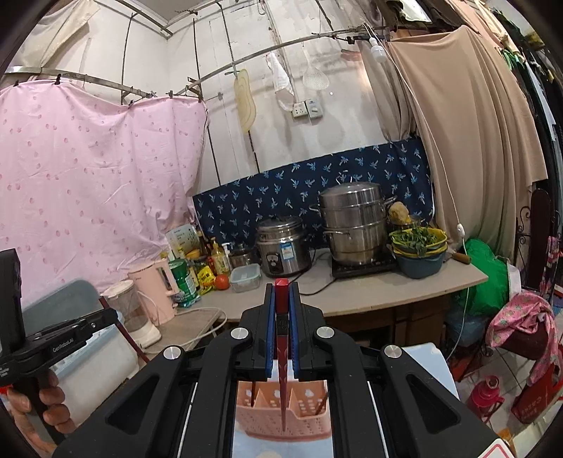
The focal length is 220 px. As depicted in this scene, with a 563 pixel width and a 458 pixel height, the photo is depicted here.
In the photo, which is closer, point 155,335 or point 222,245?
point 155,335

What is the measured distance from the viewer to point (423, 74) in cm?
71.8

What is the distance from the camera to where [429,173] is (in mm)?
932

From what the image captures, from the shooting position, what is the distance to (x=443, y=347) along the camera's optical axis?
2.725 ft

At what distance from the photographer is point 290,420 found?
0.267 m

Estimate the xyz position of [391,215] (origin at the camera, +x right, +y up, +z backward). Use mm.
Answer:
(490, 94, -897)

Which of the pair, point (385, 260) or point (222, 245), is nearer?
point (385, 260)

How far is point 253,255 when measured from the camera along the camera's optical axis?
1.226m

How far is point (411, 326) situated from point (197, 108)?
1.702m

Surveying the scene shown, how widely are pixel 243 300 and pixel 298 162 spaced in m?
0.764

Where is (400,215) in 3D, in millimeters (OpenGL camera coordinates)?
(527, 95, -875)

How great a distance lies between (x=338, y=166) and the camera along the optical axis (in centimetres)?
110.7

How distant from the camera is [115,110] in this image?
0.725m

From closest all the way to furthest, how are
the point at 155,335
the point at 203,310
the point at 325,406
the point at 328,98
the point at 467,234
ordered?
the point at 325,406, the point at 155,335, the point at 203,310, the point at 467,234, the point at 328,98

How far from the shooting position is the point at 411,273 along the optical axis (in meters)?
0.719

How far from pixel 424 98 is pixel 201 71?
4.865ft

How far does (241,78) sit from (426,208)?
121.6 centimetres

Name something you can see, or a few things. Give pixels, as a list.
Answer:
- bright red chopstick (282, 370)
